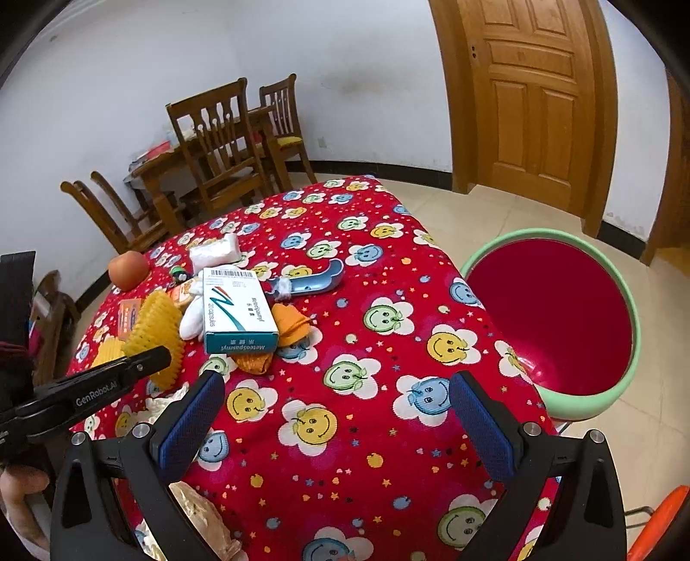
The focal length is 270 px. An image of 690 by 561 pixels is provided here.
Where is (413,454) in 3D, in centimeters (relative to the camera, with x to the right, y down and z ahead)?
(4.2, 8.8, 12.5)

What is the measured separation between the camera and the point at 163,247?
43.8 centimetres

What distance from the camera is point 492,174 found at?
139.1cm

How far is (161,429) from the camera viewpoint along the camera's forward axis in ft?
0.20

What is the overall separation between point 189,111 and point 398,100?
120.0 cm

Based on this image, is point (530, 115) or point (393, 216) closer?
point (393, 216)

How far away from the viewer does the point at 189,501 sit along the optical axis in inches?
4.05

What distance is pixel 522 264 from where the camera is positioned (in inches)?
11.73

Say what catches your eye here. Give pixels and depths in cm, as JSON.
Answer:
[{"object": "red smiley-flower cloth", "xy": [345, 432], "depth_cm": 14.4}, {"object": "red green-rimmed bin", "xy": [556, 319], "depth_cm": 30.9}]

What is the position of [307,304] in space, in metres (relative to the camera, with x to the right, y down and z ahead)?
(-0.027, 0.007, 0.230)

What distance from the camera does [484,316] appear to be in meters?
0.18

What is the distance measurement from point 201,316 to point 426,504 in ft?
0.72

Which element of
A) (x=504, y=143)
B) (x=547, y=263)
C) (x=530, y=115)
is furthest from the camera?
(x=504, y=143)

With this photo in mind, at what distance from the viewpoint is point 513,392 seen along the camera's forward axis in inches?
5.14

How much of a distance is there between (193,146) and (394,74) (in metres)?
1.22

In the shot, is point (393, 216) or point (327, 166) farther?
point (327, 166)

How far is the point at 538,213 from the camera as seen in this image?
3.863 feet

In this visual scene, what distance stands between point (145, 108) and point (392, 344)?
2633mm
